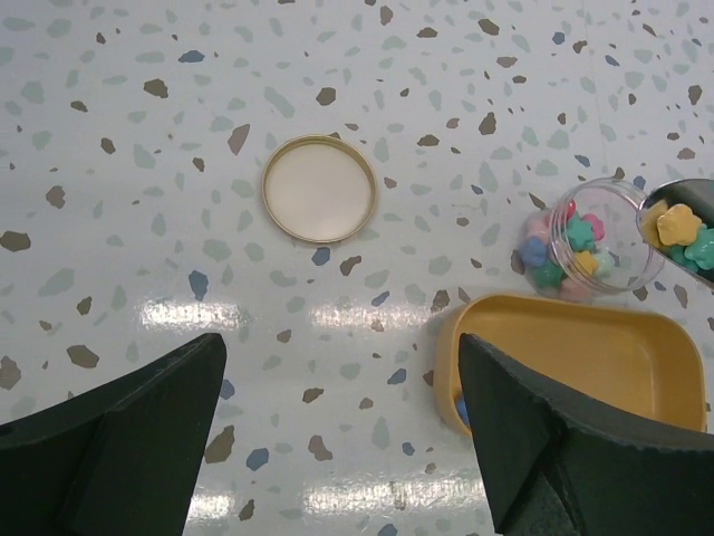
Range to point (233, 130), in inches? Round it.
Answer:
13 in
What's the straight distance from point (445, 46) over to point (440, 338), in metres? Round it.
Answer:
0.26 m
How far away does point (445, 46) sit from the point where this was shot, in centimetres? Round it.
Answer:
39 cm
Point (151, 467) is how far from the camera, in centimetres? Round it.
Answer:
9 cm
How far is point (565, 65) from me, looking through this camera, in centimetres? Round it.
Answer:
40 cm
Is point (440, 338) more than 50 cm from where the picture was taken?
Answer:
No
